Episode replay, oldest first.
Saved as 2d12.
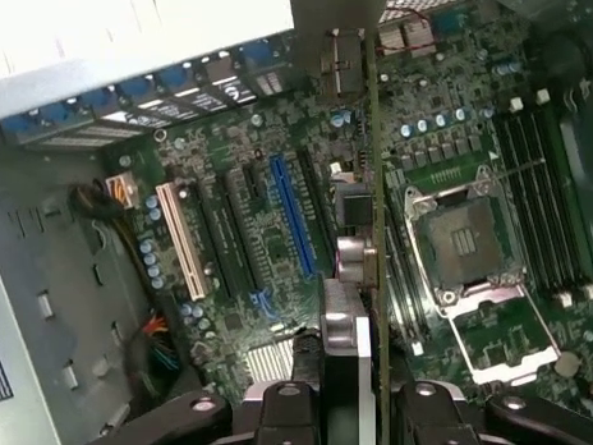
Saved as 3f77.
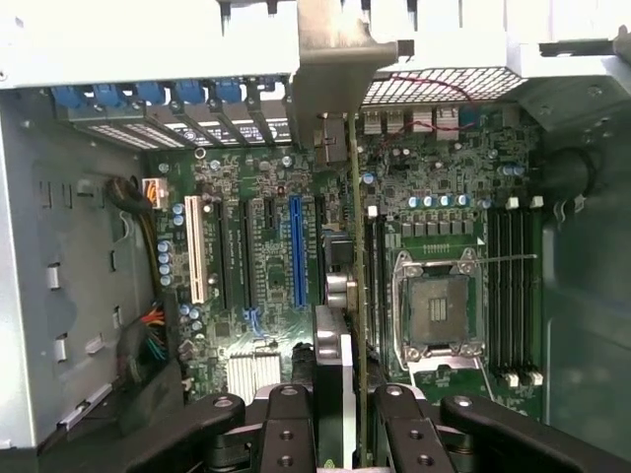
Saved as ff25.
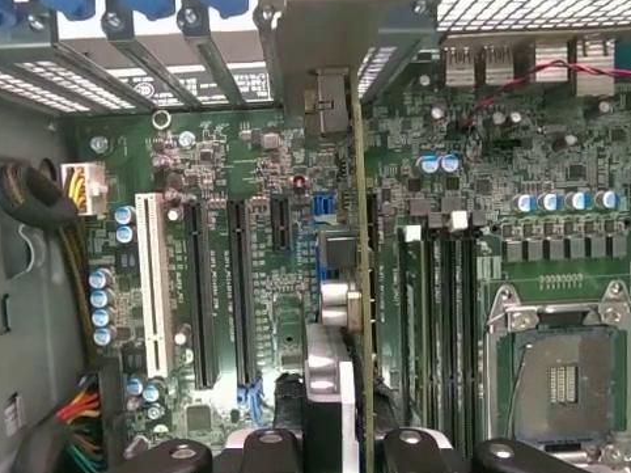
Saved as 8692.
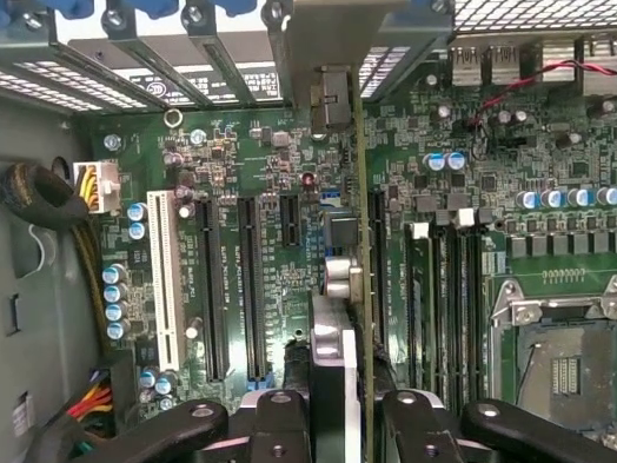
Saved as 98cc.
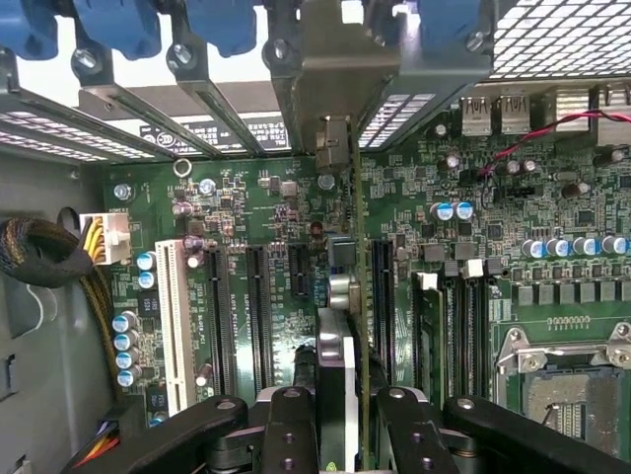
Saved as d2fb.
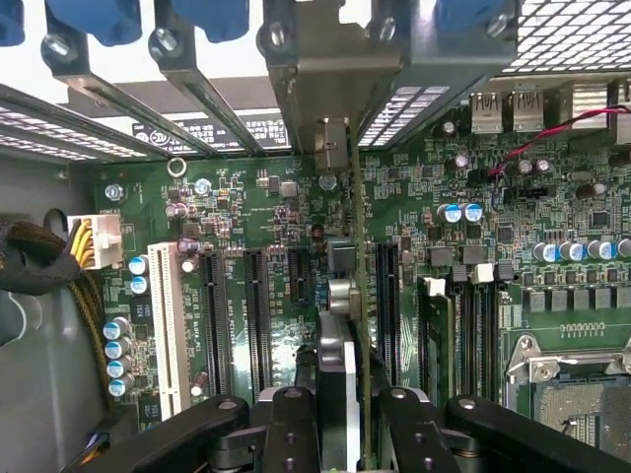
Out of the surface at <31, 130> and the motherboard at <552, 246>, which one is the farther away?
The motherboard at <552, 246> is farther.
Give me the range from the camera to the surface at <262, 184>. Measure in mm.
Maybe 182 mm.
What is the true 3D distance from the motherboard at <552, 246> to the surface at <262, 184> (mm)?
Around 136 mm.
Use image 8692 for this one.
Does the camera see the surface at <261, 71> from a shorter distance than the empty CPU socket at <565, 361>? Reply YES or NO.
YES.
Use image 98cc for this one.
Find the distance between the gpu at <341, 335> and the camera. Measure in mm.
Estimated at 123 mm.
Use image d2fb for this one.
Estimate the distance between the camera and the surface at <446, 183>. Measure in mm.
About 182 mm.
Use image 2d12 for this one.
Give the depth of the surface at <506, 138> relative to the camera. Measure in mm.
The depth is 355 mm.
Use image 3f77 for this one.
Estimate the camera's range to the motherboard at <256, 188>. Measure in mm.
Estimated at 319 mm.
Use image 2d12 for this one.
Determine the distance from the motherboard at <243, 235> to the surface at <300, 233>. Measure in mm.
The distance is about 43 mm.
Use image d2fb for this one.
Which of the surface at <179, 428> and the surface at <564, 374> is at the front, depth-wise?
The surface at <179, 428> is the nearer one.
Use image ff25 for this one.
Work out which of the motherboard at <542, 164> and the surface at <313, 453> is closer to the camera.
The surface at <313, 453> is closer to the camera.
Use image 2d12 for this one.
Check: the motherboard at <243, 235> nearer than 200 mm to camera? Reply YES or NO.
NO.
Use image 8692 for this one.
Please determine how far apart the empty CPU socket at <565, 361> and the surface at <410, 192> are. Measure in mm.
Around 118 mm, point to point.
